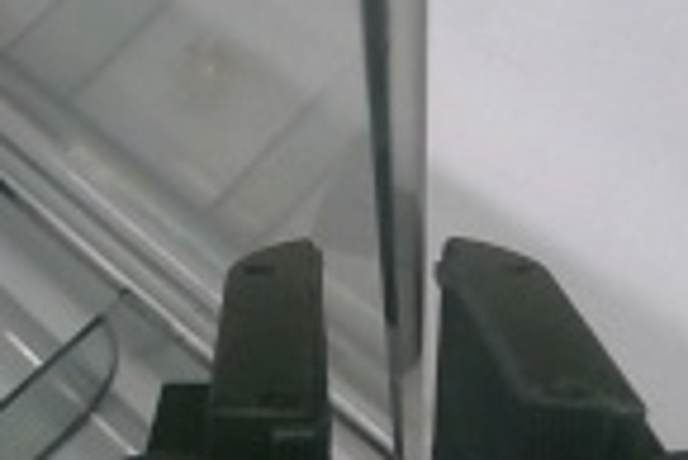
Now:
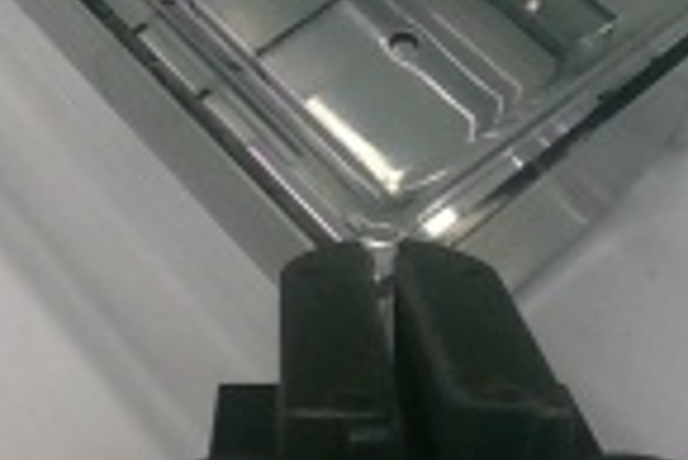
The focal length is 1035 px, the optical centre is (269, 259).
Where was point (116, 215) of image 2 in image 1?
out of view
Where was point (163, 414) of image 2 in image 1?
out of view
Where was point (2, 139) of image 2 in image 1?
out of view
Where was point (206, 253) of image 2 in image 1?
out of view
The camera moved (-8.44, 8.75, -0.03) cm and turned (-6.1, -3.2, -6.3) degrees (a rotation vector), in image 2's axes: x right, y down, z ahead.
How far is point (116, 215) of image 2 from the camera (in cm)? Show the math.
Same point in image 1: out of view, so can't triangulate
Depth ~ 16.9 cm
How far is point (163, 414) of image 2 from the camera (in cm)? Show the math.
Same point in image 1: out of view, so can't triangulate
Depth ~ 15.4 cm
